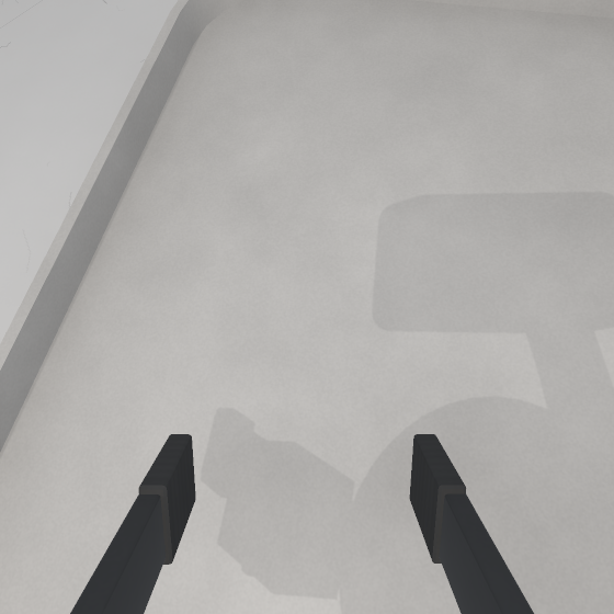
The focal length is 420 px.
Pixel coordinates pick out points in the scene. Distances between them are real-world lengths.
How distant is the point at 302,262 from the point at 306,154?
0.129 feet

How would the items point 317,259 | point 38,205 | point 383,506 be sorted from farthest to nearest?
point 38,205 → point 317,259 → point 383,506

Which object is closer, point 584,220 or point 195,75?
point 584,220

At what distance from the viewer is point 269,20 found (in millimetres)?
161

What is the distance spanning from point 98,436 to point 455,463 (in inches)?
3.71

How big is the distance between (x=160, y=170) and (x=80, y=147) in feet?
0.121

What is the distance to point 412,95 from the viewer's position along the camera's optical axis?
0.142 metres

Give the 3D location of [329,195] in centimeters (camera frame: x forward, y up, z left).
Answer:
(13.3, 3.5, -0.7)

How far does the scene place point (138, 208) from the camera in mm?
139

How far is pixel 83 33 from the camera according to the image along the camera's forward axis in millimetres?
174

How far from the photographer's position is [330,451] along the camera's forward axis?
0.108 m

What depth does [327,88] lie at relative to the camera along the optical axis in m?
0.147

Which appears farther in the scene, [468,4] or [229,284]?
[468,4]

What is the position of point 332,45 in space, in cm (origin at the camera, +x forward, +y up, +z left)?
(15.3, 9.5, -0.9)

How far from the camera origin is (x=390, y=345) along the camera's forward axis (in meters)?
0.115

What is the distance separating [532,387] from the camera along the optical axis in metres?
0.108

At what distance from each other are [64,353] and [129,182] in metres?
0.060
